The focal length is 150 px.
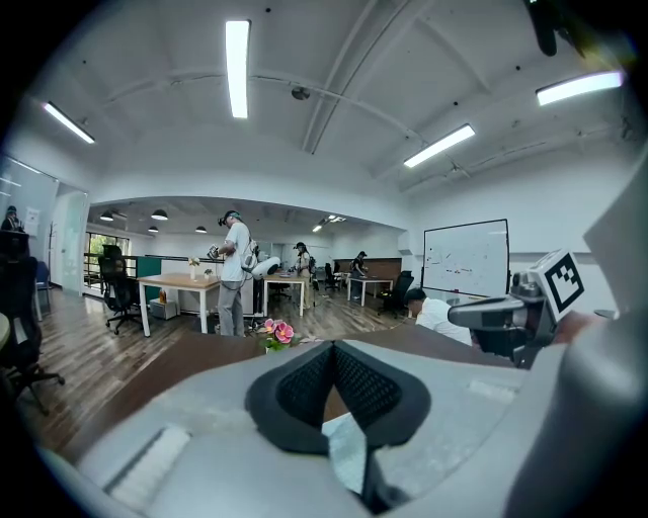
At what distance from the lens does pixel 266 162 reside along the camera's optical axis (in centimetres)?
240.5

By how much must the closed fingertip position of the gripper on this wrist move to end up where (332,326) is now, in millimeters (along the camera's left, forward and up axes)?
(-53, 2376, -1002)

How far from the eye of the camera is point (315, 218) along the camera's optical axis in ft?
17.44

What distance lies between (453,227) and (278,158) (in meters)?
3.11

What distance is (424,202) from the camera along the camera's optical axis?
3.14 metres

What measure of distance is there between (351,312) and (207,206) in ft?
16.33

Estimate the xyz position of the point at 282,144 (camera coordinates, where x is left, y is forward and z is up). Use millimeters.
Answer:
(899, 2470, 2359)

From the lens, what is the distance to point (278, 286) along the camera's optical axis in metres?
3.99

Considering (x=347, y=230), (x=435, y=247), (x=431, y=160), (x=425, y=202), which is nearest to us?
(x=435, y=247)

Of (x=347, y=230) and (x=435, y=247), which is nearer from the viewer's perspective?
(x=435, y=247)

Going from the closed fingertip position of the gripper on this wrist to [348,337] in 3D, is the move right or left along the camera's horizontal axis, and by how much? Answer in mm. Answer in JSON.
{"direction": "right", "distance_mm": 82}

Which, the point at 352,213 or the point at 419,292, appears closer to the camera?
the point at 419,292

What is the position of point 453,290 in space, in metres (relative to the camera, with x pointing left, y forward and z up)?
(-1.596, 1.637, -0.342)

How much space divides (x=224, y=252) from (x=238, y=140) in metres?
2.47

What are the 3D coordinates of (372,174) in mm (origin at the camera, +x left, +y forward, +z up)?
(-997, 3170, 2085)

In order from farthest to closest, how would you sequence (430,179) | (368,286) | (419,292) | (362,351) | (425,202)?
1. (368,286)
2. (425,202)
3. (430,179)
4. (419,292)
5. (362,351)

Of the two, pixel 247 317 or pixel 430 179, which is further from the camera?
pixel 430 179

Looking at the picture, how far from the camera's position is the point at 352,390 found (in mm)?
81

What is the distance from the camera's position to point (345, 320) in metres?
2.81

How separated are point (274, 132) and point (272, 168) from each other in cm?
75.5

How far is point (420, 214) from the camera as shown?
3.26m

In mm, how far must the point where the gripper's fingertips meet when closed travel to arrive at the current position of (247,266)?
1693

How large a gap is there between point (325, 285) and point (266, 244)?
8.427ft

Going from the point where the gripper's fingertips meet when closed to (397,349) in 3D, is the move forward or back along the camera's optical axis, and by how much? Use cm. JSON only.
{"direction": "forward", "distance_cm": 43.0}

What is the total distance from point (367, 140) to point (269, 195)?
2053mm

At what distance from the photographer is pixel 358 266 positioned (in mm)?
4465

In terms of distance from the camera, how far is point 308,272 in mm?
3299
